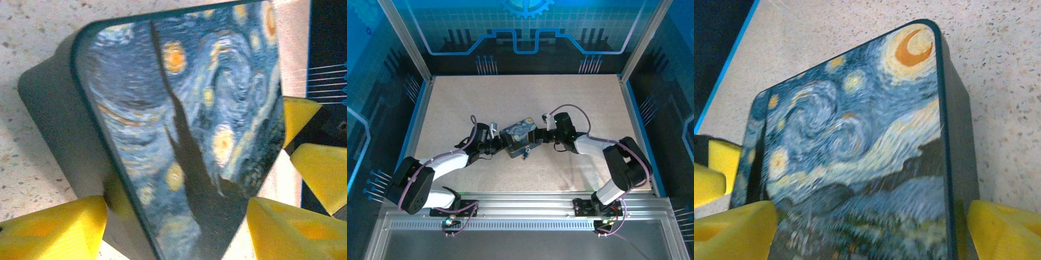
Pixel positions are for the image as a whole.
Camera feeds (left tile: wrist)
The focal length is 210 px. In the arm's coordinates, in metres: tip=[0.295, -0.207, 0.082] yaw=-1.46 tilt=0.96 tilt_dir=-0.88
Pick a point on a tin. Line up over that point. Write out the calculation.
Tin: at (184, 108)
Spot straight below the gripper: (176, 207)
Offset right in the image ≈ -0.002 m
Offset up in the image ≈ 0.043 m
Image right, in the arm's axes = (cos(yaw), sin(yaw)) = (cos(-1.46), sin(-1.46)) = (0.111, -0.994)
Image up, in the arm's axes = (-sin(yaw), cos(yaw)) = (0.994, 0.111)
Move = offset right × image right + offset up × image up = -0.002 × (0.111, -0.994) + 0.043 × (0.994, 0.111) = (0.043, 0.007) m
New position = tip + move = (0.295, -0.207) + (0.043, 0.007) = (0.338, -0.200) m
Distance to move = √(0.043² + 0.007²) = 0.044 m
Lined up before moving (within 0.02 m)? 0.044 ≥ 0.02, so no
